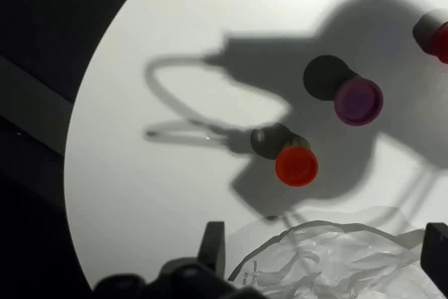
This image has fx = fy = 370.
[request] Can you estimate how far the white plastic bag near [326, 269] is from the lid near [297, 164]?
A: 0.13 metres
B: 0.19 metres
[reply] B: 0.19 metres
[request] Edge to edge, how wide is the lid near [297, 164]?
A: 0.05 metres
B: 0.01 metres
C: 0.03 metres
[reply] A: 0.05 metres
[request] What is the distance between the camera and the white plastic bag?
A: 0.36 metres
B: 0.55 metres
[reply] B: 0.55 metres
